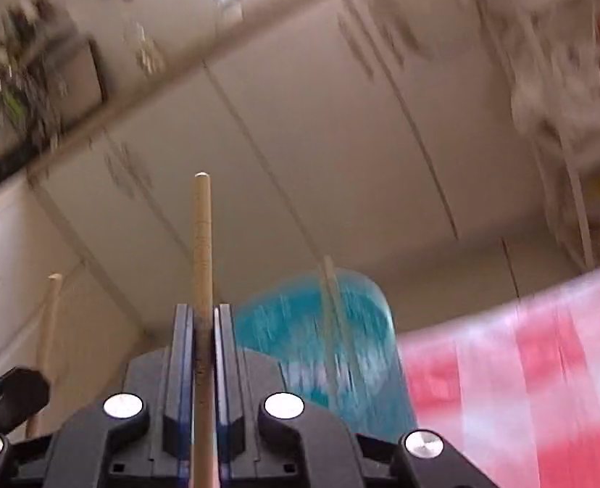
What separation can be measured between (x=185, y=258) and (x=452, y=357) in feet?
3.426

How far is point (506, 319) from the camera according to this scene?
0.376 meters

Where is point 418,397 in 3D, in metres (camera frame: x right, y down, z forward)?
(0.106, 0.130, 0.359)

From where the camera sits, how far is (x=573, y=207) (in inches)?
32.14

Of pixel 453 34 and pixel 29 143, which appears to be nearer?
pixel 453 34

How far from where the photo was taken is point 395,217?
3.615ft

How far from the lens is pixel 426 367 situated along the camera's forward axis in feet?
1.254

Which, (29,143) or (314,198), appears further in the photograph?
(29,143)

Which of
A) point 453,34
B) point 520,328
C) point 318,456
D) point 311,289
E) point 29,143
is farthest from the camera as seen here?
point 29,143

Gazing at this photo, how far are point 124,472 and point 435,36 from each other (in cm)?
83.1

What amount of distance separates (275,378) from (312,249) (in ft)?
3.651

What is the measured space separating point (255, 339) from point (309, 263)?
930 mm

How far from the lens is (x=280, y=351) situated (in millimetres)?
311

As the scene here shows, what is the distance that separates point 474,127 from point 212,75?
2.009ft

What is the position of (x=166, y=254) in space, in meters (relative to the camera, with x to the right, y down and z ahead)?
(-0.402, 0.033, 1.310)

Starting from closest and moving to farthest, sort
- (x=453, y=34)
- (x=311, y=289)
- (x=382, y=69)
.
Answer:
1. (x=311, y=289)
2. (x=453, y=34)
3. (x=382, y=69)

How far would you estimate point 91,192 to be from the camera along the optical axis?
1.229 m

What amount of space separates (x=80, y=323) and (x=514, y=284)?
125.5cm

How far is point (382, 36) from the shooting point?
85.5 centimetres

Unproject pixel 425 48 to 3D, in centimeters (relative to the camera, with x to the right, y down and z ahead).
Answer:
(25.0, -35.3, 76.0)

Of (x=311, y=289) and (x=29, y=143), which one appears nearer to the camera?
(x=311, y=289)

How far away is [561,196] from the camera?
2.793 feet

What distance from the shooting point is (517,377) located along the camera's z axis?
0.321m
